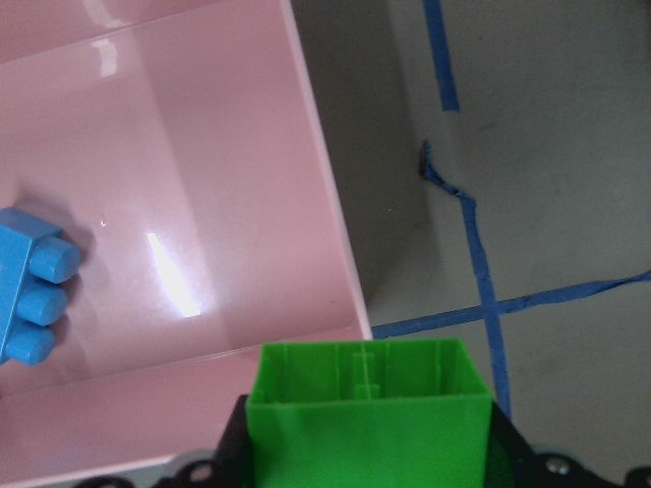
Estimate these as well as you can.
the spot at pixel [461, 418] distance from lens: 122 millimeters
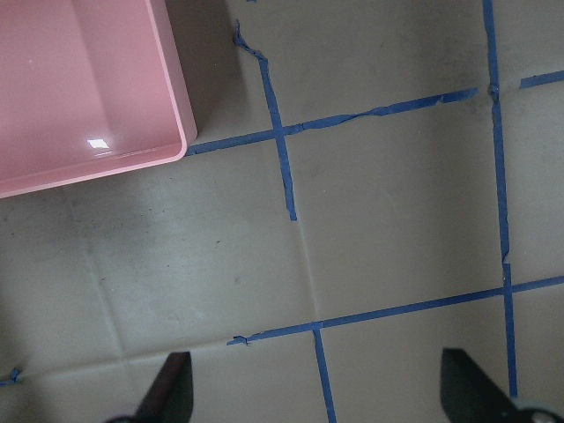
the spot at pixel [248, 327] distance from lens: 507 millimeters
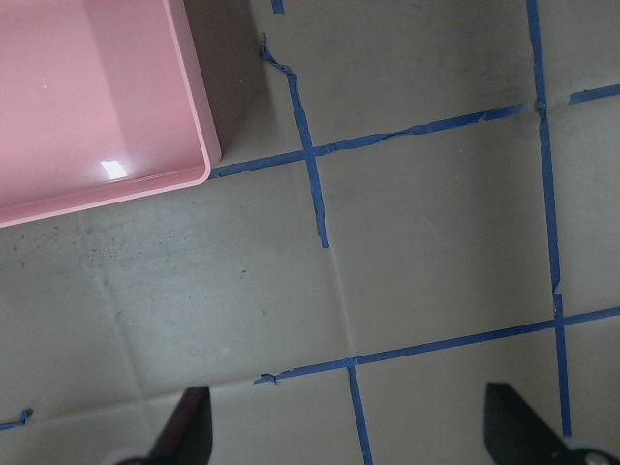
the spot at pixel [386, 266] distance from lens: 488 millimeters
